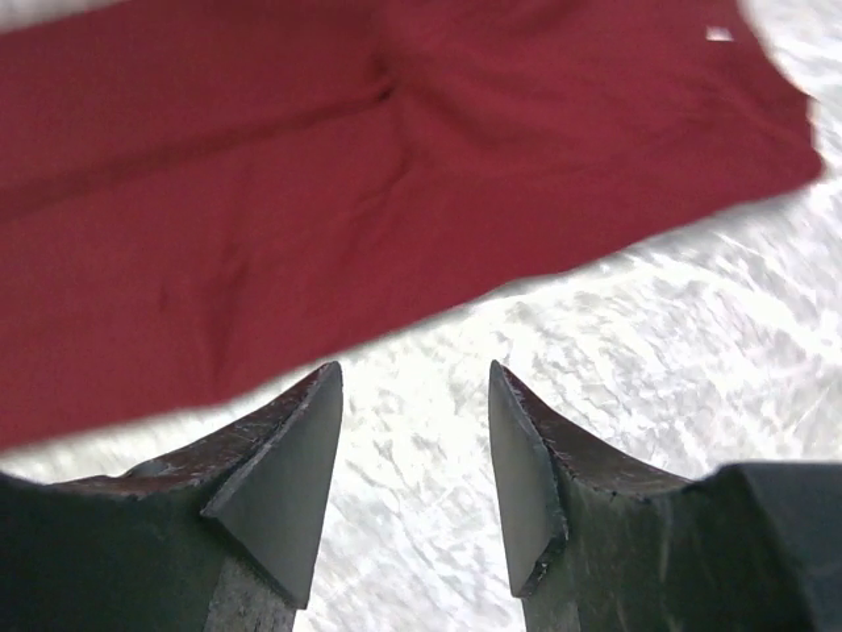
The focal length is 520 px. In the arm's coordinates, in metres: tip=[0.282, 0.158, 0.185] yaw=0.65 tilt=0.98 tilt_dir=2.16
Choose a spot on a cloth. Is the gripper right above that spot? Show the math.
Cloth: pixel (250, 187)
Going straight down, the gripper lands at: (400, 371)
Gap right in the picture ≈ -0.096 m
Gap up in the picture ≈ 0.117 m
Picture right, in the arm's axes = (cos(yaw), sin(yaw)) = (cos(0.65), sin(0.65)) = (0.796, 0.605)
Picture up, in the arm's axes = (-sin(yaw), cos(yaw)) = (-0.605, 0.796)
Move = gap right × picture right + gap up × picture up = -0.096 × (0.796, 0.605) + 0.117 × (-0.605, 0.796) = (-0.147, 0.035) m
Goal = tip + move = (0.282, 0.158) + (-0.147, 0.035) = (0.135, 0.193) m
Length of the move = √((-0.147)² + 0.035²) = 0.151 m
Lined up (within 0.02 m)? 0.151 ≥ 0.02, so no
